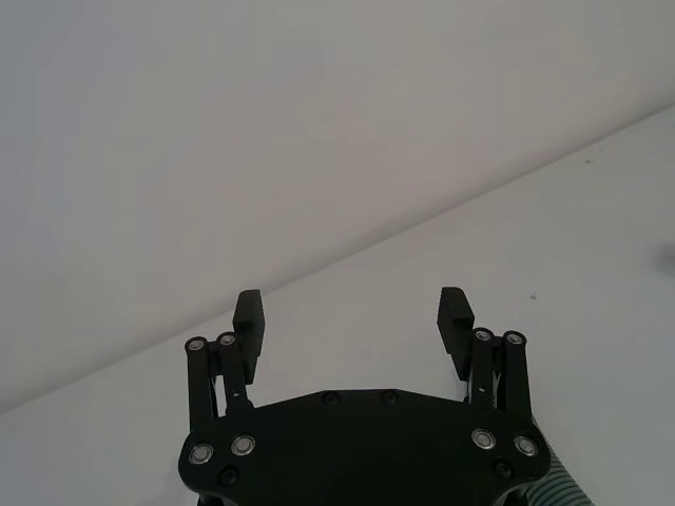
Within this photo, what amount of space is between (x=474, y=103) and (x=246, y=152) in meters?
0.250

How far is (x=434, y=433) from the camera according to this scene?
98mm

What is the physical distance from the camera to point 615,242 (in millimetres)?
378

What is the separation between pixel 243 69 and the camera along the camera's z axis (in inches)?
13.34

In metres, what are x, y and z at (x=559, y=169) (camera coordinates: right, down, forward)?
(0.282, -0.099, 0.529)

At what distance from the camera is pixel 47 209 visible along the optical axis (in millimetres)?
324

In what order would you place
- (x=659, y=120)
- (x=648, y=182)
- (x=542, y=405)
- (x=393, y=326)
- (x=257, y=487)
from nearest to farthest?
(x=257, y=487) → (x=542, y=405) → (x=393, y=326) → (x=648, y=182) → (x=659, y=120)

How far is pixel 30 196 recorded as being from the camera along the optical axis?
315 mm

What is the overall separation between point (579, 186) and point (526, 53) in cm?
16.4

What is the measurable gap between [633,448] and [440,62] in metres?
0.348

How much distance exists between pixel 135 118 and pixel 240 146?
0.282 ft

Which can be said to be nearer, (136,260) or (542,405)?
(542,405)

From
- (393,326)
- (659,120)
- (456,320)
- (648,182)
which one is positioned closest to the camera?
(456,320)

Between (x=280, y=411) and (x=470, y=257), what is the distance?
12.33 inches

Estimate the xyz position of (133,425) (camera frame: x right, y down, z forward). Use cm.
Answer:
(-14.8, 12.9, 29.7)

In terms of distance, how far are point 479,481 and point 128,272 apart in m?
0.362

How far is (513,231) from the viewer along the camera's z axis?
16.45 inches

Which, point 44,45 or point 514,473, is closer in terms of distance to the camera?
point 514,473

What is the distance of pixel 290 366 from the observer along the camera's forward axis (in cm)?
29.7

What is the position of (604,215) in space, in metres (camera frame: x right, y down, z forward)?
(0.271, -0.032, 0.421)

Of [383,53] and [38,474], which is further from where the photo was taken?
[383,53]

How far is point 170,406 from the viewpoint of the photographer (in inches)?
12.05

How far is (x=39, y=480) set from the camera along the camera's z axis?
0.273m
